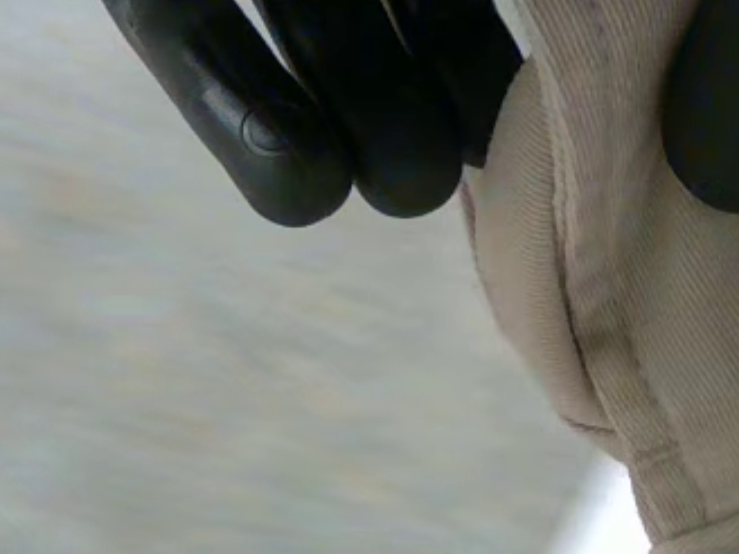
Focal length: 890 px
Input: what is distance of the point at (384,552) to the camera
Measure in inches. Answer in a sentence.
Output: The z-distance from the camera to the point at (384,552) is 24.2 inches.
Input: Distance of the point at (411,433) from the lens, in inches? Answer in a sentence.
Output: Measured from the camera, the point at (411,433) is 24.1 inches away.
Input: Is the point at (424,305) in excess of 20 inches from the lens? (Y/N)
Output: Y
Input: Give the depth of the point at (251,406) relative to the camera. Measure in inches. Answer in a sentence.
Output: Relative to the camera, the point at (251,406) sits at a depth of 24.1 inches.
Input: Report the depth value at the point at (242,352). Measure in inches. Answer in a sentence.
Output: The point at (242,352) sits 24.0 inches from the camera.
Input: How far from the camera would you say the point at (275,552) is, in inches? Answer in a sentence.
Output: The scene depth at the point at (275,552) is 24.2 inches.
